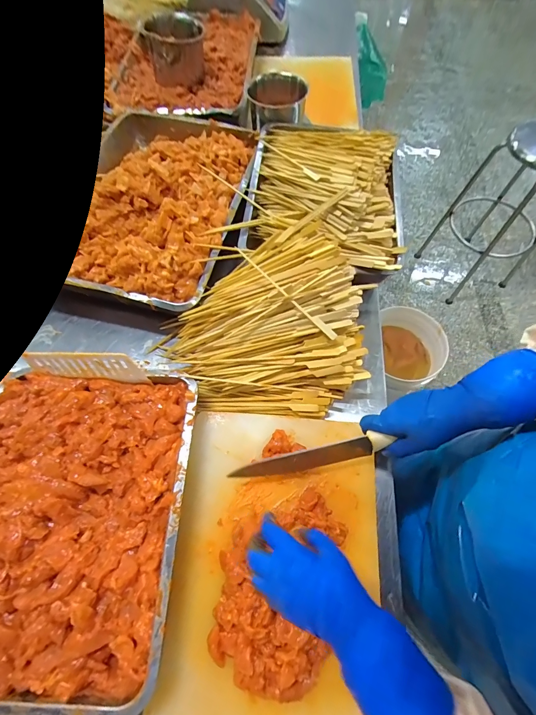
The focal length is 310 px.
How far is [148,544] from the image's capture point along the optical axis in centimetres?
39.0

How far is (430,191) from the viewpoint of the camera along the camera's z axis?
2.060 meters

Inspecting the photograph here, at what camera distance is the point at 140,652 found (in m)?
0.321

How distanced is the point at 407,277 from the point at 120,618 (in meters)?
1.858

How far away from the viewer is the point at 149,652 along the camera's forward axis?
317mm

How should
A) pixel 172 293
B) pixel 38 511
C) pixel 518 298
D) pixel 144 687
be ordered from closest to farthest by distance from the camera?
pixel 144 687
pixel 38 511
pixel 172 293
pixel 518 298

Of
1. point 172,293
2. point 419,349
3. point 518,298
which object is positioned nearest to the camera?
point 172,293

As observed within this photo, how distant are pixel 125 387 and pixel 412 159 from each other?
258.2 centimetres

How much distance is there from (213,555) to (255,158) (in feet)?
2.365

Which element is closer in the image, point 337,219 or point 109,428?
point 109,428

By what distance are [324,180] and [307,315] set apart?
0.945 ft

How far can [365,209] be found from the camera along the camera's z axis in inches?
21.97

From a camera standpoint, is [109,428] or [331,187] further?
[331,187]

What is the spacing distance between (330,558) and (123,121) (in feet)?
3.211

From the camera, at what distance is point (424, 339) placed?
121.6 centimetres

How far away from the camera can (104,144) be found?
74.2 centimetres

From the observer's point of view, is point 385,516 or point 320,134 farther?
point 320,134

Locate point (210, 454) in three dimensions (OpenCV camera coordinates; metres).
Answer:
(-0.086, 0.148, 0.457)

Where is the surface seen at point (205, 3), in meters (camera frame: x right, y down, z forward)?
(-0.199, -1.140, 1.091)

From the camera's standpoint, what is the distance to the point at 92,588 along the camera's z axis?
0.353 m

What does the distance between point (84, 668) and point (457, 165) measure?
280.3 cm

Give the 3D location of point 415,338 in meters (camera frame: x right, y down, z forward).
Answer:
(0.590, -0.068, 1.226)

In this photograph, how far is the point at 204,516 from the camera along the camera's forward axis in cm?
41.8
